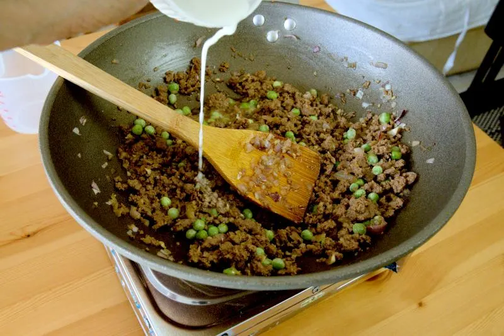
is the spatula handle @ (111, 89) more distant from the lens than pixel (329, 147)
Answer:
Nope
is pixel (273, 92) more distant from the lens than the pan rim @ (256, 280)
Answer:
Yep
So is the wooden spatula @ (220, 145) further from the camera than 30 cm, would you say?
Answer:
Yep
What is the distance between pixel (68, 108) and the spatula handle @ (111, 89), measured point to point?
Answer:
About 3.9 cm
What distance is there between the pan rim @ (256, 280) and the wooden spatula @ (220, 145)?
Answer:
About 19.7 cm
